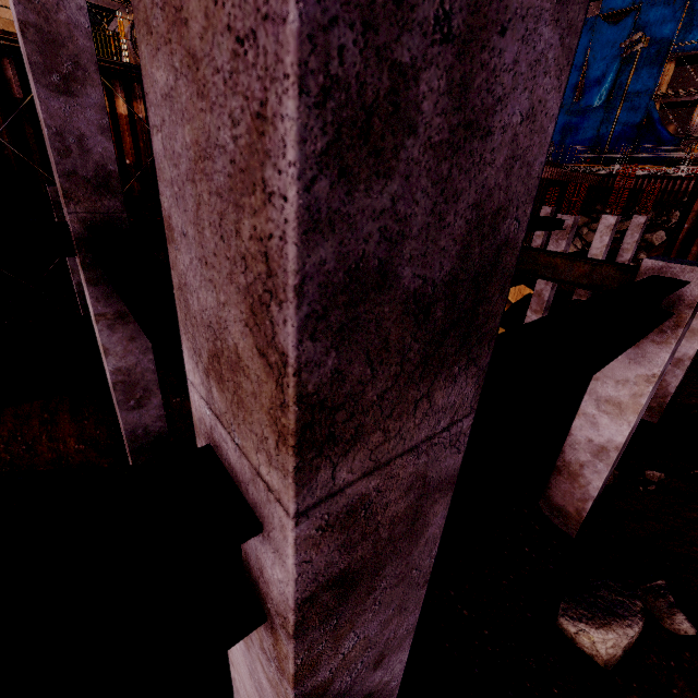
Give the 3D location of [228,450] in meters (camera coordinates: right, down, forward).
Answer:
(-0.30, 0.25, 0.87)

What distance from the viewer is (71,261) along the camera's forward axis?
320 inches

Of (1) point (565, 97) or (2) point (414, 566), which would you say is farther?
(1) point (565, 97)

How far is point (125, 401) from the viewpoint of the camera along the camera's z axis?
5.25 m

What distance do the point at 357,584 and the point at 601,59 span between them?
58331mm

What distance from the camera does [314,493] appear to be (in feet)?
2.13

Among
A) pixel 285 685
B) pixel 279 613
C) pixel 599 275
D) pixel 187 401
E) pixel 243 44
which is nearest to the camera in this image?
pixel 243 44

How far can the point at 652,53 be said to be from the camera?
36406 millimetres

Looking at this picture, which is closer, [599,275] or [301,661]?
[301,661]

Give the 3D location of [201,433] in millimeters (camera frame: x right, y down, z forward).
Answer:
(-451, 258, 1064)

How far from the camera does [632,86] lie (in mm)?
38156

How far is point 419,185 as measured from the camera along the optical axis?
1.71ft

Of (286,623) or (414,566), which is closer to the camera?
(286,623)

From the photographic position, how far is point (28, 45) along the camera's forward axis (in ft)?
11.1

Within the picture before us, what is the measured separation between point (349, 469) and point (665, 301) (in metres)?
4.90

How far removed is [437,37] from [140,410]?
6169mm

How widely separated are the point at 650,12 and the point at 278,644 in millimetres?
58693

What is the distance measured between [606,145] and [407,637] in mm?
49011

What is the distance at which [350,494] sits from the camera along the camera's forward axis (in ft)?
2.40

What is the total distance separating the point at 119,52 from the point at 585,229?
130 feet

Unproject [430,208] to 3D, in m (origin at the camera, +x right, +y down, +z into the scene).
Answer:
(0.13, -0.22, 0.56)

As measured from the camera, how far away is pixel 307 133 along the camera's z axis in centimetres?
38

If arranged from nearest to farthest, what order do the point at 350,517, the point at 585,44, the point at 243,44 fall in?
the point at 243,44
the point at 350,517
the point at 585,44
